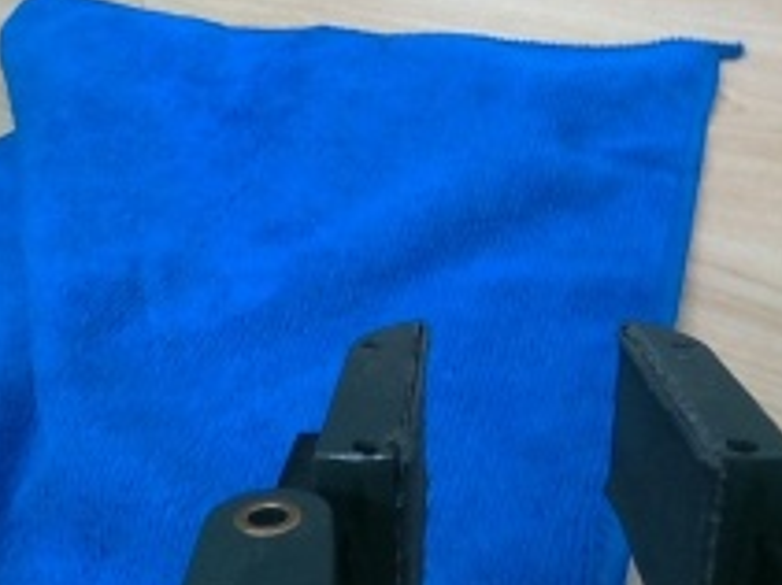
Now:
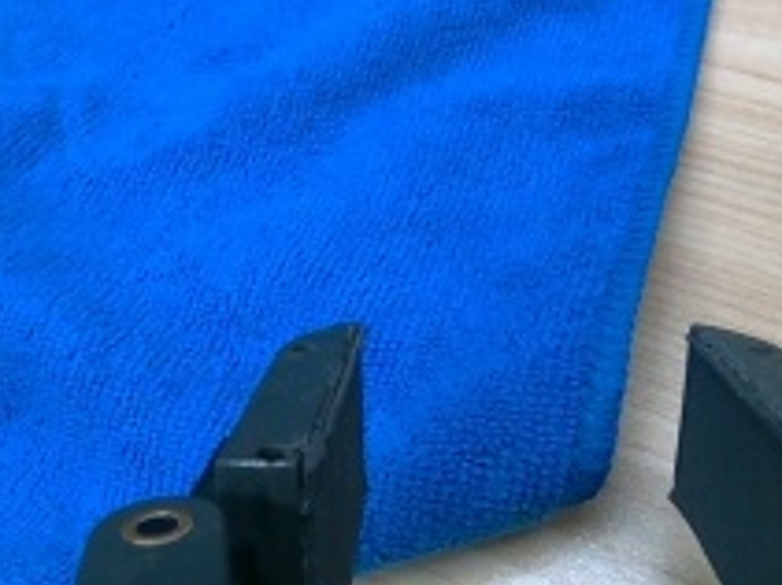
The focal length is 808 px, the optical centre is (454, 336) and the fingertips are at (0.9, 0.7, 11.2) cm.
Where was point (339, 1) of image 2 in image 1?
[381, 189]
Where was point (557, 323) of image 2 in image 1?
[576, 495]
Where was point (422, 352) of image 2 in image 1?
[461, 512]
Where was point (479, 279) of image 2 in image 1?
[507, 447]
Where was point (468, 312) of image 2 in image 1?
[499, 477]
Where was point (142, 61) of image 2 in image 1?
[208, 231]
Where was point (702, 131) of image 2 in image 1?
[688, 320]
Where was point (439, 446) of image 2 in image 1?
out of view
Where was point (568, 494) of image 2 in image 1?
out of view
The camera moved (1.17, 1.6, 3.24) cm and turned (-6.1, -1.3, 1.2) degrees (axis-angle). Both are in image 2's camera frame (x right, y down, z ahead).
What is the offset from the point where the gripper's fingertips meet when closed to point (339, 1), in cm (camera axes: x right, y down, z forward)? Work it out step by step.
Match in image 1: (381, 189)
Lens distortion: small
Corrected for the turn = (381, 189) rotated by (6.1, 1.3, -1.2) degrees = (394, 100)
Shift in y = 100 − 1 = 99 px
Pixels from centre = 100 − 336 = -236 px
Depth = (focal length × move down − pixels from centre × move ahead) ÷ shift = (808 × 1.6 − (-236) × 3.24) ÷ 99 = (1292.8 − (-764.64)) ÷ 99 = 2057.44 ÷ 99 = 20.8 cm
Right of the camera = (x − centre x) × depth ÷ focal length = (339 − 454) × 20.8 ÷ 808 = -3.0 cm
Down from the camera = (y − centre y) × depth ÷ focal length = (1 − 336) × 20.8 ÷ 808 = -8.6 cm
Offset = (right, down, depth) − fingertips = (-3.0, -8.6, 20.8) − (0.9, 0.7, 11.2) = (-3.9, -9.3, 9.6) cm
Is that point where the fingertips would close? no
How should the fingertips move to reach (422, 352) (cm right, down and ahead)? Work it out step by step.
Match in image 1: (461, 512)
Lens distortion: small
Corrected for the turn = (461, 512) rotated by (6.1, 1.3, -1.2) degrees = (482, 423)
Shift in y = 423 − 352 = 71 px
Pixels from centre = 423 − 336 = 87 px
Depth = (focal length × move down − pixels from centre × move ahead) ÷ shift = (808 × 1.6 − 87 × 3.24) ÷ 71 = (1292.8 − 281.88) ÷ 71 = 1010.92 ÷ 71 = 14.2 cm
Right of the camera = (x − centre x) × depth ÷ focal length = (422 − 454) × 14.2 ÷ 808 = -0.6 cm
Down from the camera = (y − centre y) × depth ÷ focal length = (352 − 336) × 14.2 ÷ 808 = 0.3 cm
Offset = (right, down, depth) − fingertips = (-0.6, 0.3, 14.2) − (0.9, 0.7, 11.2) = (-1.5, -0.4, 3.0) cm
Is that point where the fingertips would close? no
